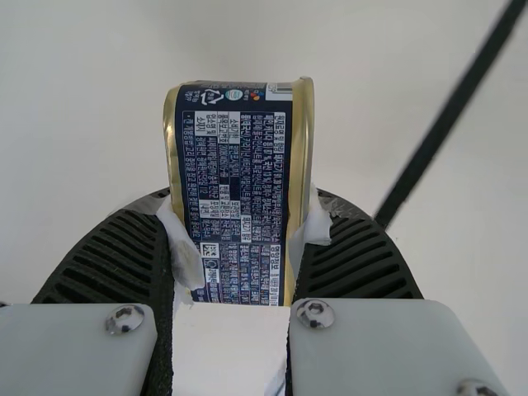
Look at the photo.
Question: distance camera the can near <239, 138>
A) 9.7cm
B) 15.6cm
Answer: A) 9.7cm

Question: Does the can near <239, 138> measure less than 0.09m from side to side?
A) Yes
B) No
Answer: A) Yes

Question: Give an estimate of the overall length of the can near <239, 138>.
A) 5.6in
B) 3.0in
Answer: B) 3.0in

